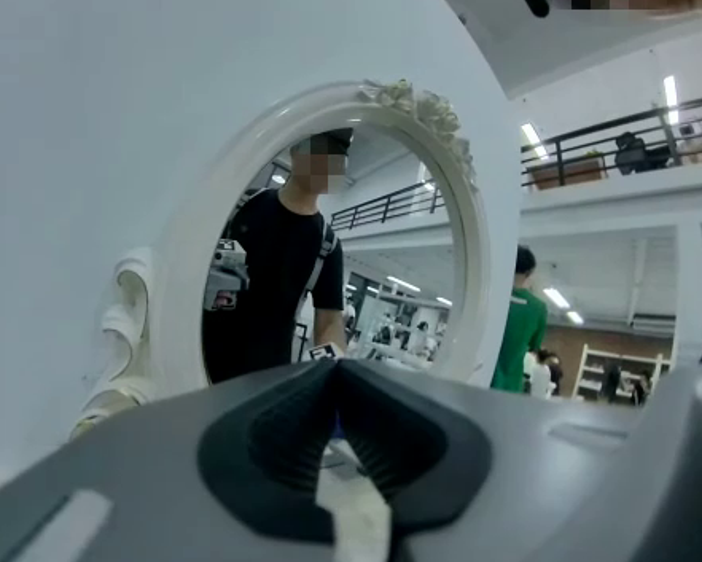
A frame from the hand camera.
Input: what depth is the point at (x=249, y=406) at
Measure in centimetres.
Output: Maybe 6.9 centimetres.
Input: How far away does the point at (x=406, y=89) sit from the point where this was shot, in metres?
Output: Maybe 0.307 metres.
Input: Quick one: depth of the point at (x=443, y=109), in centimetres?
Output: Somewhere near 34.5 centimetres.
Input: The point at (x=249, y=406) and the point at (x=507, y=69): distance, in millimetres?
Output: About 4853 millimetres, straight-line.
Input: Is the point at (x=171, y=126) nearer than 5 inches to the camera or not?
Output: Nope.
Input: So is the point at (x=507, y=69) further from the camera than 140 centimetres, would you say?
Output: Yep.
